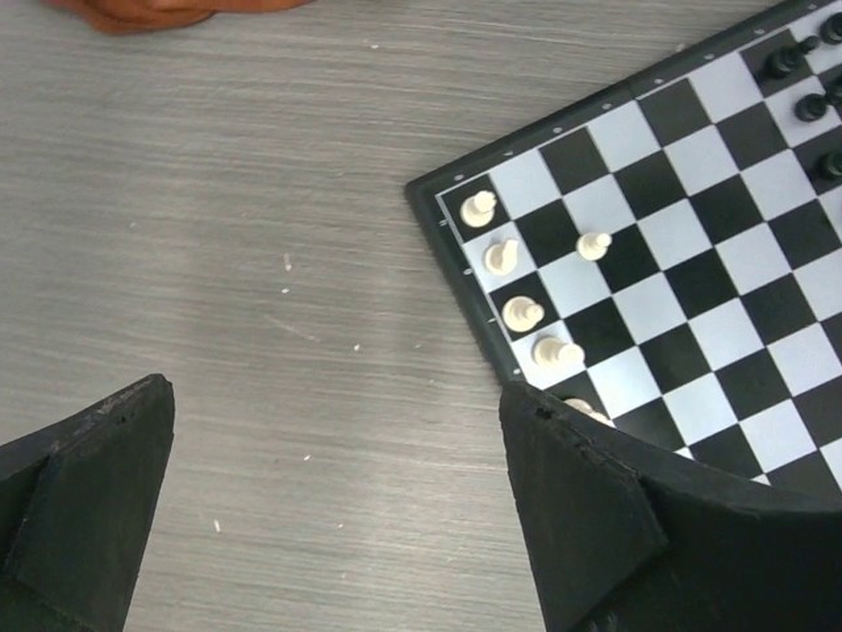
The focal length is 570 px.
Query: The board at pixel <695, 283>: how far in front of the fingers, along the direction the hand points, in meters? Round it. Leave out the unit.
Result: 0.14
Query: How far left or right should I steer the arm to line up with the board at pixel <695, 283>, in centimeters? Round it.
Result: right by 20
